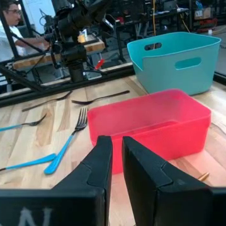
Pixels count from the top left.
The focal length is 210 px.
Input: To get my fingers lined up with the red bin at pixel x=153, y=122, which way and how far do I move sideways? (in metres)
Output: That's 0.096 metres right.
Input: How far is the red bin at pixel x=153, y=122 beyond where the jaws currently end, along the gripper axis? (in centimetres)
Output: The red bin at pixel x=153, y=122 is 29.2 centimetres ahead.
